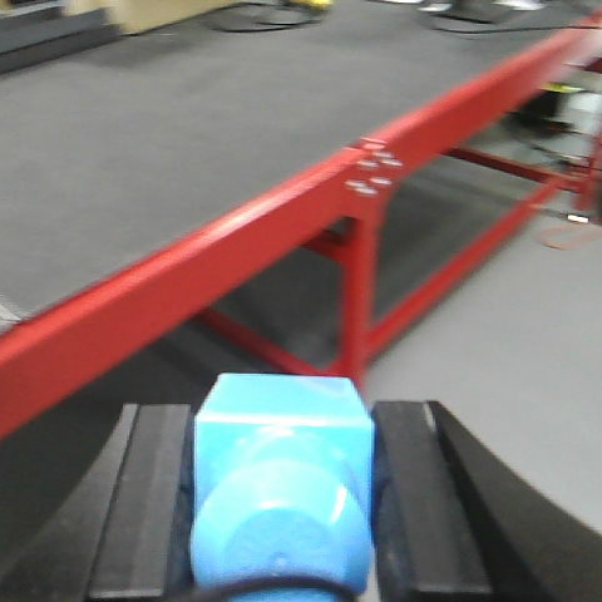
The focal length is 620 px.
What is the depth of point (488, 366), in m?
1.69
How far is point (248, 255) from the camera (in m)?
0.88
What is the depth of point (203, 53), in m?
1.48
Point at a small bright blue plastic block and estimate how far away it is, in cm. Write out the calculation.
Location: (284, 442)
Edges: (194, 479), (370, 486)
Span in the image = √((370 - 194)² + (486 - 479)²) = 176 px
Real span ≈ 3.0 cm
Depth = focal length · real span / span in the image = 620 · 3.0 / 176 = 10.6 cm
